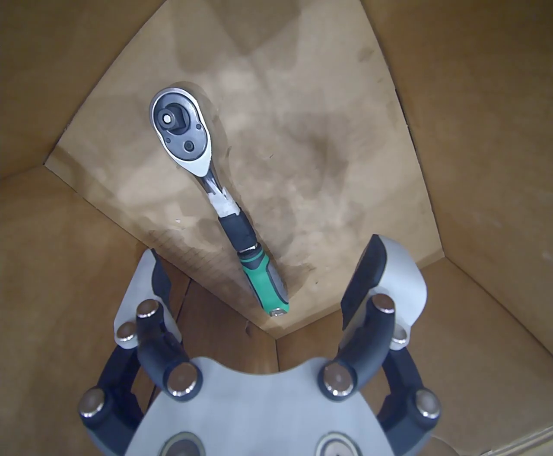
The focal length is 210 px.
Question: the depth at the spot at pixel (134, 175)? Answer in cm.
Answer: 14.6

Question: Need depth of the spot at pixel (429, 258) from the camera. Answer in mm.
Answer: 223

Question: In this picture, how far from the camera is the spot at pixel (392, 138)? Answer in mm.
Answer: 149

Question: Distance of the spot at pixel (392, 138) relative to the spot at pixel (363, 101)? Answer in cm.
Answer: 3.6

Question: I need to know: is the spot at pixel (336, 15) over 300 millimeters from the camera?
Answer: No

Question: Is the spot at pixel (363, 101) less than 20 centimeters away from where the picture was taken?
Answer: Yes

